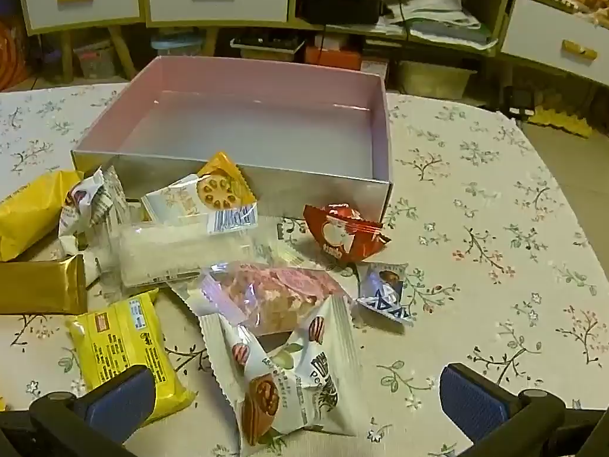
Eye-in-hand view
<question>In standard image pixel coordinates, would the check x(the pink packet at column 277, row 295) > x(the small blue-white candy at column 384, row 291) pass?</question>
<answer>no</answer>
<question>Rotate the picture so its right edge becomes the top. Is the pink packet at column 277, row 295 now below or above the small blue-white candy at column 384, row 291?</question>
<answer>below</answer>
